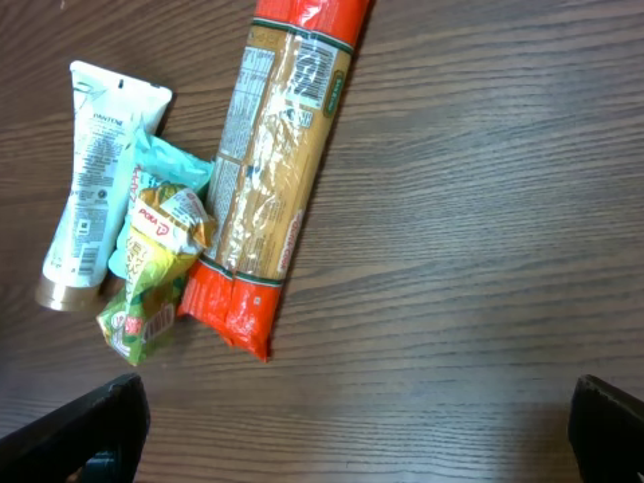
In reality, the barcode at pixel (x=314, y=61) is 2.5 centimetres wide.
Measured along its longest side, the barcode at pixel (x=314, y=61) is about 4.2 centimetres.
